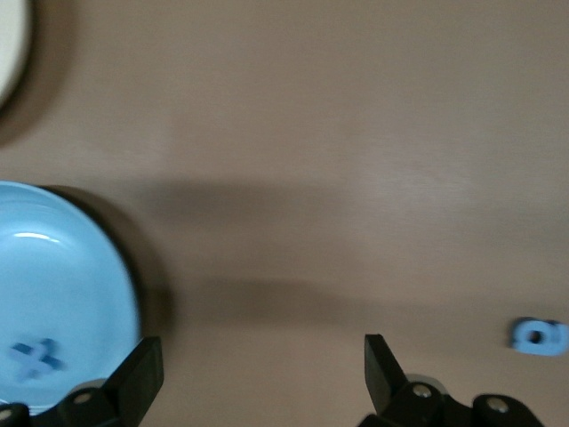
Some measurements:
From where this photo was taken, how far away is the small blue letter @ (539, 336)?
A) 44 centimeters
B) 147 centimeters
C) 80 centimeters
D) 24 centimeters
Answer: D)
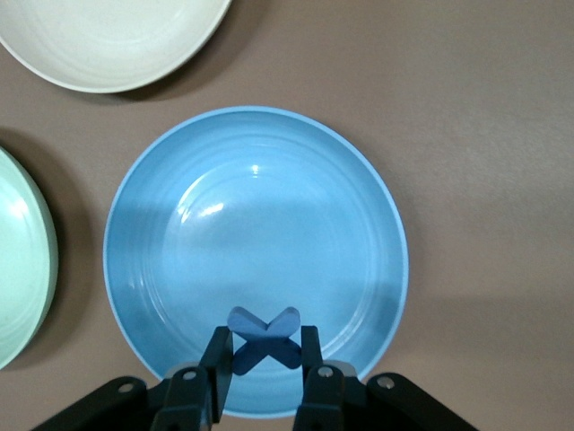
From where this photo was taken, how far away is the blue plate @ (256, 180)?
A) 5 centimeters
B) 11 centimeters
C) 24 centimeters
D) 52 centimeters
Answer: C)
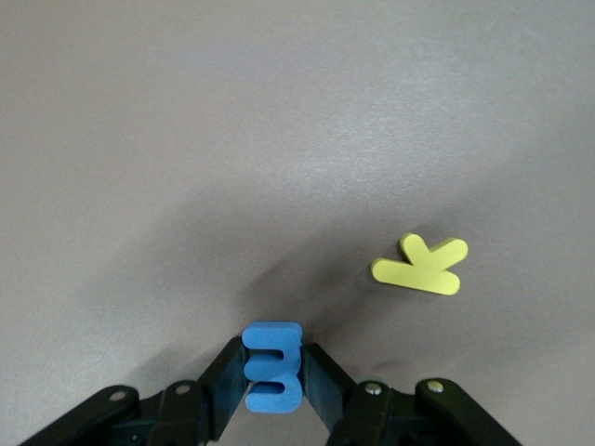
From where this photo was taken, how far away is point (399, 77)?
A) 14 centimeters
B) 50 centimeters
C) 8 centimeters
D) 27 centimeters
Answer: A)
